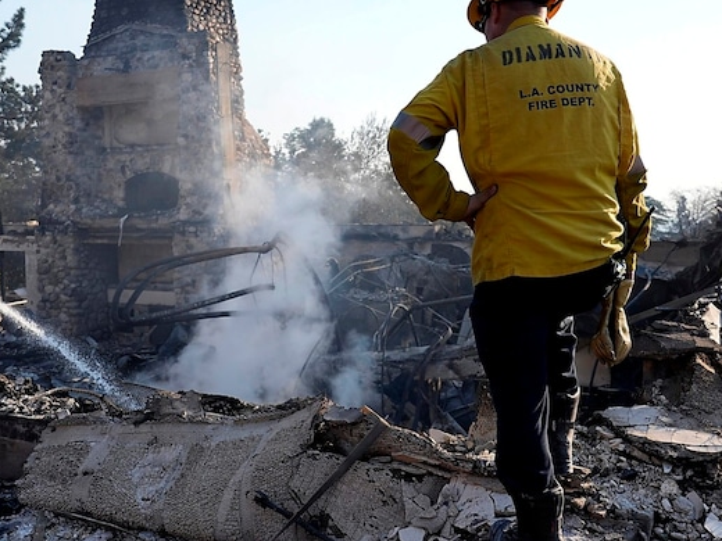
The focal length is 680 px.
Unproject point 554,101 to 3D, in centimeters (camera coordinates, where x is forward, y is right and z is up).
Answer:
(189, 52, 46)

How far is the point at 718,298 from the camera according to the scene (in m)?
5.14

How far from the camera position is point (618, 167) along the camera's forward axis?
7.06ft

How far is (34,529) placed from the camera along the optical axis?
8.98 feet

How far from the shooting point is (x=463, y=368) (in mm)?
6535

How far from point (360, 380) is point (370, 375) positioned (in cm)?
16

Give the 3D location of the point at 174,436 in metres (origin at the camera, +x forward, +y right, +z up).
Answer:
(3.01, -0.84, -0.75)

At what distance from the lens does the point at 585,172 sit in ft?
6.36

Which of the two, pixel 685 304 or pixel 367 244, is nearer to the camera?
pixel 685 304

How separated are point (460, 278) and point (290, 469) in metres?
10.0

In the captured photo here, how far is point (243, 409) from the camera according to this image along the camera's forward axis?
11.8 ft

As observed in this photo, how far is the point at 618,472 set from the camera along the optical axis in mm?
2756

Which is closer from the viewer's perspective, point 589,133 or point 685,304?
point 589,133

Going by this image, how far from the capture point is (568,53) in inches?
76.0

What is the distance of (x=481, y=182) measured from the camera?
1.99 m

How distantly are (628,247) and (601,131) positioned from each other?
0.57 meters

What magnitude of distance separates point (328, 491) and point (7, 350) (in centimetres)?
1230

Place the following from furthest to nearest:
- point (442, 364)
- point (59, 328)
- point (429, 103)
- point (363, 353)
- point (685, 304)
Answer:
point (59, 328), point (363, 353), point (442, 364), point (685, 304), point (429, 103)

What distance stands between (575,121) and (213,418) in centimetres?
207

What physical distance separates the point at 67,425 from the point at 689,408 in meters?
2.99

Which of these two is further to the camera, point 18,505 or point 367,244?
point 367,244

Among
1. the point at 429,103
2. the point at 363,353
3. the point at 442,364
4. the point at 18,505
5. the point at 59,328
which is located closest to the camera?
the point at 429,103

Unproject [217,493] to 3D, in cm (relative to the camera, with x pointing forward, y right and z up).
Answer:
(266, -57, -88)
